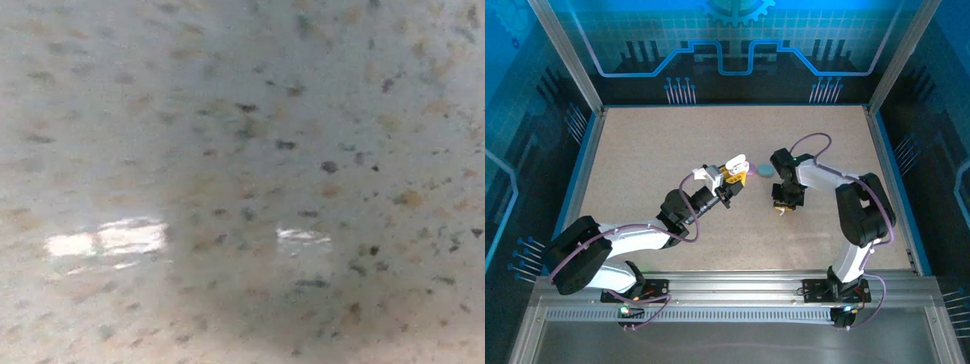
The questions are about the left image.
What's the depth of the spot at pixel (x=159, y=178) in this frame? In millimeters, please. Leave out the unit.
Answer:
89
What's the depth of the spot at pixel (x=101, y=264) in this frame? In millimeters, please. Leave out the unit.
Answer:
99
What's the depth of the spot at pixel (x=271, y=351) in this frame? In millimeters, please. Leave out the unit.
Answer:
103
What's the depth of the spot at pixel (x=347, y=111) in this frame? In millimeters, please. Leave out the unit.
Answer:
80
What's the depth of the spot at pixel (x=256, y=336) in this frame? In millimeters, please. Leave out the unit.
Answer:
102
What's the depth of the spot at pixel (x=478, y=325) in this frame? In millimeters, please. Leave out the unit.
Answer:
95
